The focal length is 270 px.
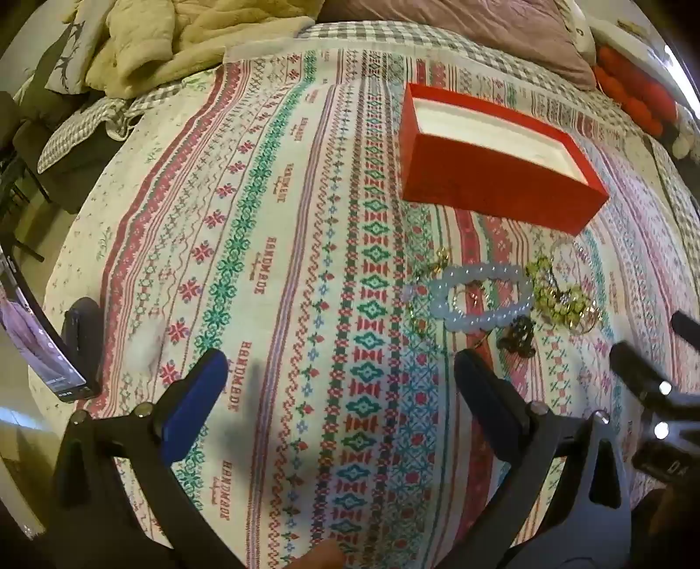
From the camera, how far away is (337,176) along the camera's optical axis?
19.0cm

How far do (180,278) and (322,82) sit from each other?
31.2 cm

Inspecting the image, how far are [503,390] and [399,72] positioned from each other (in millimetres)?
392

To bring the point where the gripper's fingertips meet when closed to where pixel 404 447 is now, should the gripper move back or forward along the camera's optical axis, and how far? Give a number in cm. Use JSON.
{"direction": "back", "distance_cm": 1.8}

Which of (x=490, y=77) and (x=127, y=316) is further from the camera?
(x=490, y=77)

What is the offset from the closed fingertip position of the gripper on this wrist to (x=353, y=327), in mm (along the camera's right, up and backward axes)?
(8, 7, -13)

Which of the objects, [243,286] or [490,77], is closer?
[243,286]

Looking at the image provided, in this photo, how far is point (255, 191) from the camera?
0.193m

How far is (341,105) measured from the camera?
0.796 feet

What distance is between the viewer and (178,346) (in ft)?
0.459

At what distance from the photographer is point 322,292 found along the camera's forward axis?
0.504 ft

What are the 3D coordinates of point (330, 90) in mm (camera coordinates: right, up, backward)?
(-9, 211, -254)

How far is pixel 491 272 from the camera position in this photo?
15.9 cm

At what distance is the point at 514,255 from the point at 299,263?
0.496ft

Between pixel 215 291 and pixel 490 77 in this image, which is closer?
pixel 215 291

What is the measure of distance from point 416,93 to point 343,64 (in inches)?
7.22

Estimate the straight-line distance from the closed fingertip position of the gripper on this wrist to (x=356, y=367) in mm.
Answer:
15

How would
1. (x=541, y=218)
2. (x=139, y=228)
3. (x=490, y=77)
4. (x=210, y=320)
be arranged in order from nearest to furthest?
(x=210, y=320)
(x=541, y=218)
(x=139, y=228)
(x=490, y=77)

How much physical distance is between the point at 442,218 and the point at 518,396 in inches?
5.44

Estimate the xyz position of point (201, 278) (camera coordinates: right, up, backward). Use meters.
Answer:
(-0.090, -0.002, -0.160)

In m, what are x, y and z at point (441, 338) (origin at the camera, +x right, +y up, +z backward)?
(0.057, -0.035, -0.140)

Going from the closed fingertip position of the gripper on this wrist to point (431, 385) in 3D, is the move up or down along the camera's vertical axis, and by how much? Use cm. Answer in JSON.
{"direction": "down", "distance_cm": 2.3}

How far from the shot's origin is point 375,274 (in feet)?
0.518

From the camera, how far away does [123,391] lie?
14.0cm

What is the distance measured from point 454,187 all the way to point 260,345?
0.160 m

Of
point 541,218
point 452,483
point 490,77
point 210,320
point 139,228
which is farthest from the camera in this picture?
point 490,77

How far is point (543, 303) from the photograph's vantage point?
0.146m
